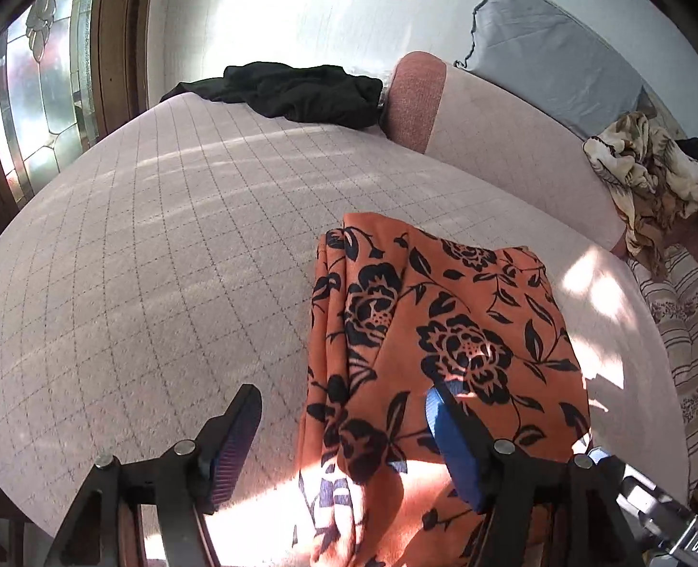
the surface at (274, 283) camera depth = 234 mm.
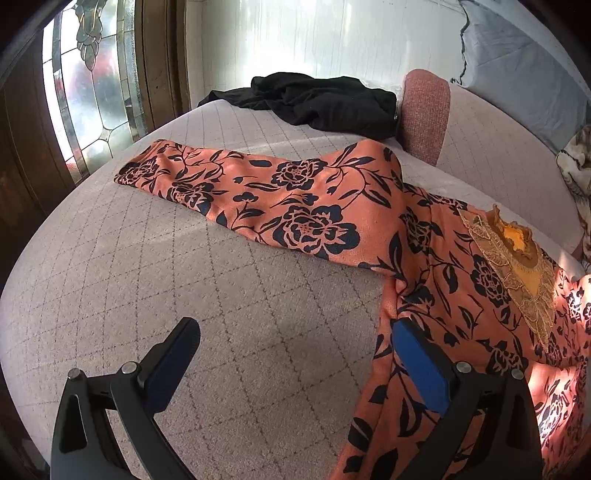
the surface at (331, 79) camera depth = 357 mm.
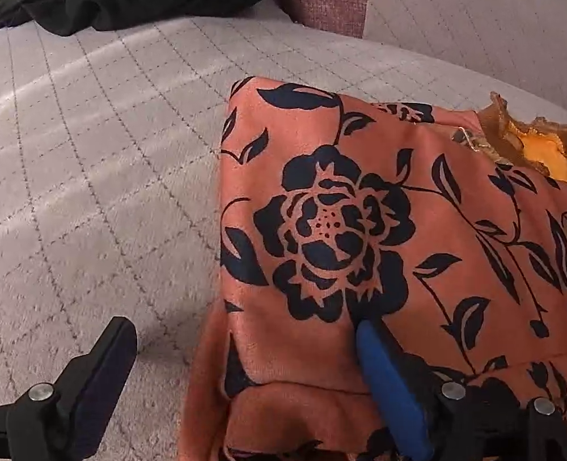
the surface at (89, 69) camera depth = 224 mm.
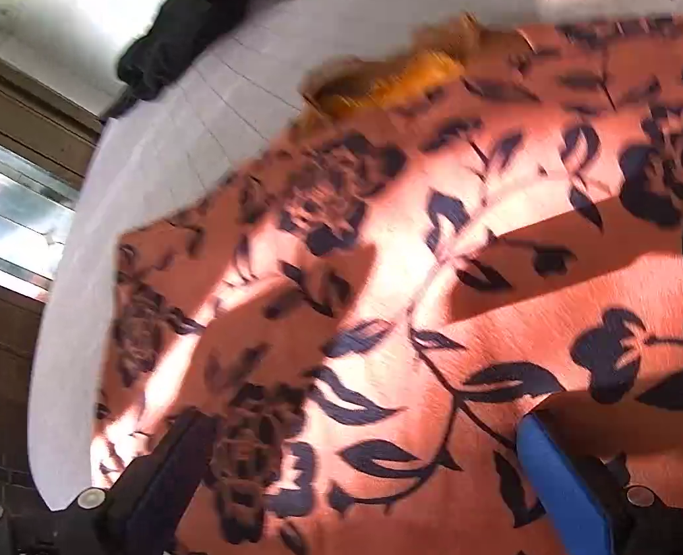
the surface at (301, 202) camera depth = 214 mm.
